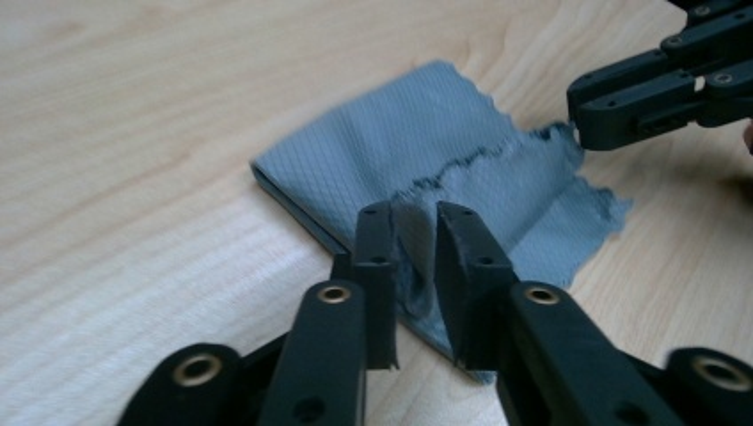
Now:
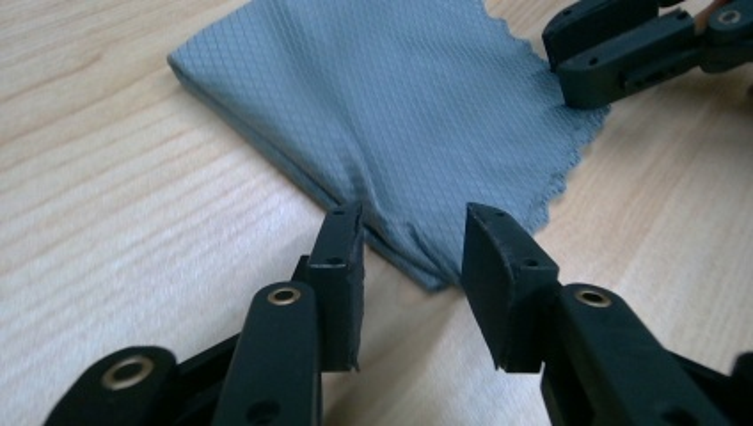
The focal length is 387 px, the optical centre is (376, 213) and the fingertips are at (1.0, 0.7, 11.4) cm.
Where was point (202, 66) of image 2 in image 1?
[284, 173]
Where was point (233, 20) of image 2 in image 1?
[309, 133]
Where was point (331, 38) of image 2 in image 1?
[386, 147]
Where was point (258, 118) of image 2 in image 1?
[332, 221]
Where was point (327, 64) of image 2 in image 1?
[382, 171]
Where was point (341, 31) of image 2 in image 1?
[394, 141]
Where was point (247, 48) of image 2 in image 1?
[323, 159]
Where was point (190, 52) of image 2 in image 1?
[274, 160]
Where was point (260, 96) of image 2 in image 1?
[335, 202]
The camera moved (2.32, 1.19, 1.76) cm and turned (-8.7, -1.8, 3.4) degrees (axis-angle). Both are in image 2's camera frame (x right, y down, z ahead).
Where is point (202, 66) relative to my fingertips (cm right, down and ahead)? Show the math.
In image 1: (284, 173)
Lens distortion: small
Corrected for the turn = (284, 173) rotated by (8.7, 1.8, -3.4) degrees = (290, 118)
Shift in x = 290 - 202 = 88 px
Pixels from centre = 290 - 376 = -86 px
Depth = (focal length * move right - pixels from centre * move ahead) / shift = (387 * 2.32 - (-86) * 1.76) / 88 = (897.84 - (-151.36)) / 88 = 1049.2 / 88 = 11.9 cm
Right of the camera = (x - centre x) * depth / focal length = (202 - 376) * 11.9 / 387 = -5.4 cm
Down from the camera = (y - centre y) * depth / focal length = (66 - 213) * 11.9 / 387 = -4.5 cm
Offset = (right, down, depth) - fingertips = (-5.4, -4.5, 11.9) - (1.0, 0.7, 11.4) = (-6.4, -5.2, 0.5) cm
Between the fingers? no
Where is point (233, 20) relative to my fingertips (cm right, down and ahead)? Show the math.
In image 1: (309, 133)
Lens distortion: small
Corrected for the turn = (309, 133) rotated by (8.7, 1.8, -3.4) degrees = (312, 74)
Shift in x = 312 - 233 = 79 px
Pixels from centre = 312 - 376 = -64 px
Depth = (focal length * move right - pixels from centre * move ahead) / shift = (387 * 2.32 - (-64) * 1.76) / 79 = (897.84 - (-112.64)) / 79 = 1010.48 / 79 = 12.8 cm
Right of the camera = (x - centre x) * depth / focal length = (233 - 376) * 12.8 / 387 = -4.7 cm
Down from the camera = (y - centre y) * depth / focal length = (20 - 213) * 12.8 / 387 = -6.4 cm
Offset = (right, down, depth) - fingertips = (-4.7, -6.4, 12.8) - (1.0, 0.7, 11.4) = (-5.7, -7.1, 1.4) cm
Between the fingers? no
